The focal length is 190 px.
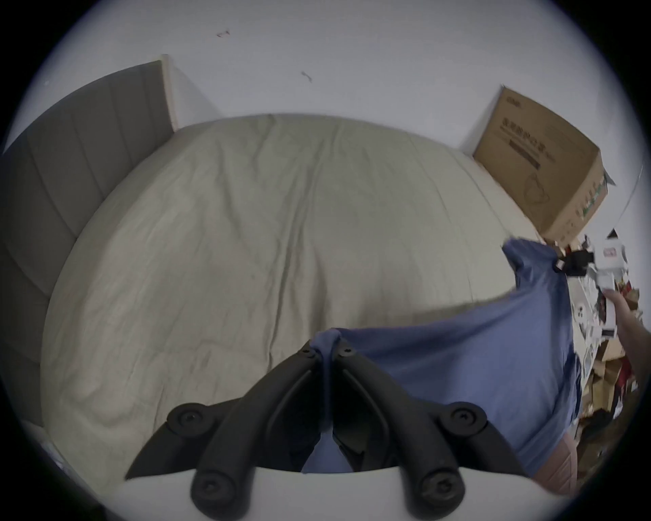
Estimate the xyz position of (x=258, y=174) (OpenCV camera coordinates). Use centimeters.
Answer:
(-12.9, -16.6, 33.0)

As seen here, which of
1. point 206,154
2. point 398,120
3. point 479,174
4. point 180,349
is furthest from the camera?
point 398,120

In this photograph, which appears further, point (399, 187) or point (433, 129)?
point (433, 129)

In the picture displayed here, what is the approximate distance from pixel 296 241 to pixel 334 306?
0.318 ft

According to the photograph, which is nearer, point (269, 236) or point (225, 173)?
point (269, 236)

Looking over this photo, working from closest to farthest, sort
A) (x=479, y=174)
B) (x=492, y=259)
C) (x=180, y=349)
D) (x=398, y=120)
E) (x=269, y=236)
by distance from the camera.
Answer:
(x=180, y=349) → (x=269, y=236) → (x=492, y=259) → (x=479, y=174) → (x=398, y=120)

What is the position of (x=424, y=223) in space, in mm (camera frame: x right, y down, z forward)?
(172, -67, 304)

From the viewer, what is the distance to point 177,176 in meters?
0.321

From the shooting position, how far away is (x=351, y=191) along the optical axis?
0.324m

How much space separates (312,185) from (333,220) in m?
0.094

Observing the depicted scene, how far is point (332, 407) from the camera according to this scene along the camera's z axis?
0.087 metres

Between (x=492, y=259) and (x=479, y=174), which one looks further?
(x=479, y=174)

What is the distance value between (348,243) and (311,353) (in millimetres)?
184

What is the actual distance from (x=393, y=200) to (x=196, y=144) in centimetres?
57.6

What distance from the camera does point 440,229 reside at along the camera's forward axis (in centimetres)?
30.3

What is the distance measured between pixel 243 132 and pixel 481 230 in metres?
0.699

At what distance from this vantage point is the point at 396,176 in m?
0.388

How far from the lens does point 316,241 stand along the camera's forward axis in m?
0.250

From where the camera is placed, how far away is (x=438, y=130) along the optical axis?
0.698 meters

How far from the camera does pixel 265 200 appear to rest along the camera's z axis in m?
0.287

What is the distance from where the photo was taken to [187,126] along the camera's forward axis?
580 mm

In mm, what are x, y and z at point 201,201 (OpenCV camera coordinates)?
(-212, -102, 275)

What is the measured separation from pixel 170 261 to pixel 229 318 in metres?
0.127
